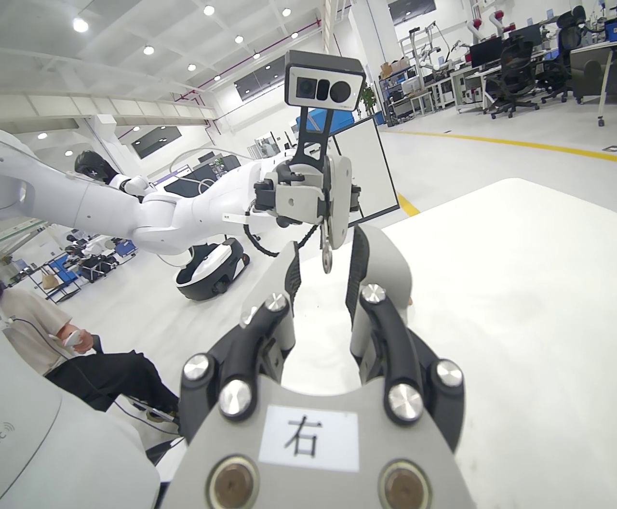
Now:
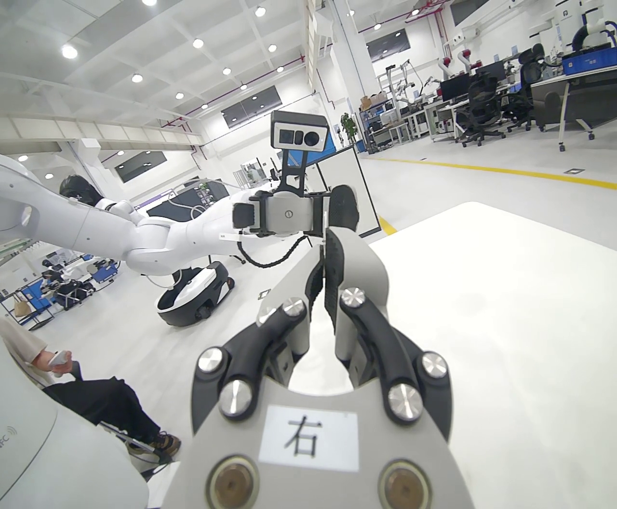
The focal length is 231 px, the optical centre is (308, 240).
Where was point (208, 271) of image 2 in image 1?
[224, 247]
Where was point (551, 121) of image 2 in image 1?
[590, 92]
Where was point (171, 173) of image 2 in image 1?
[187, 148]
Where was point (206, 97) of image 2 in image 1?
[219, 67]
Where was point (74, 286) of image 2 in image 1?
[98, 260]
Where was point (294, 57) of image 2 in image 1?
[310, 21]
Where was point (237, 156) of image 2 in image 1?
[251, 130]
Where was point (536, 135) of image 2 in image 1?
[573, 108]
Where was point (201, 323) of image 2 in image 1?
[218, 297]
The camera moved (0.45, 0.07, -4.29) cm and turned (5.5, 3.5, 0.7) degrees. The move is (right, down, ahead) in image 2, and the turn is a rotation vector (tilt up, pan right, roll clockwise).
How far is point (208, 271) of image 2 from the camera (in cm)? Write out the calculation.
In image 1: (224, 247)
Lens distortion: small
Corrected for the turn = (224, 247) rotated by (-5.5, -3.5, -0.7) degrees = (207, 271)
Shift in x = 207 - 208 = -1 px, too small to triangulate
Depth by eye: about 259.0 cm
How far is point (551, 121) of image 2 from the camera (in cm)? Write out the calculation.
In image 1: (590, 92)
Lens distortion: too large to triangulate
Depth by eye: about 251.4 cm
